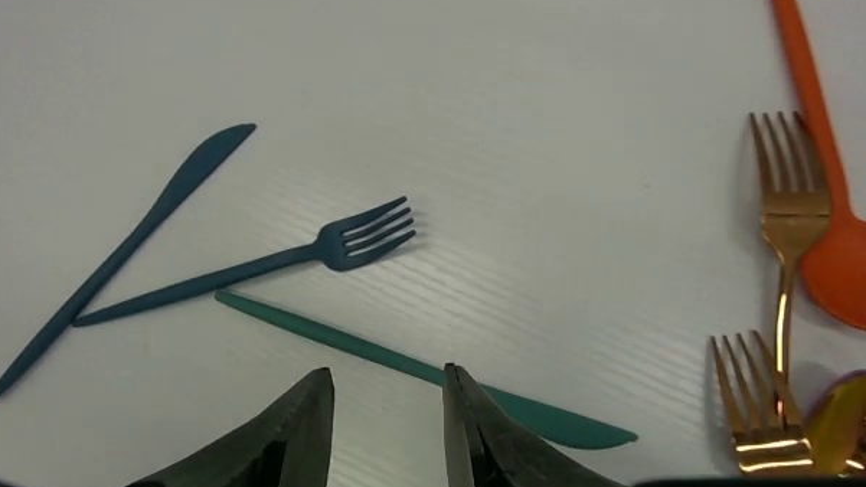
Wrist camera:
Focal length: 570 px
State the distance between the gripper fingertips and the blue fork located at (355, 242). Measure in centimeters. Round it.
11cm

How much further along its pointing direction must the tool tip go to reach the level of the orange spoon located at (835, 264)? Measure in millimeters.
62mm

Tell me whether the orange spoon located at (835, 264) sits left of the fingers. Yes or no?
no

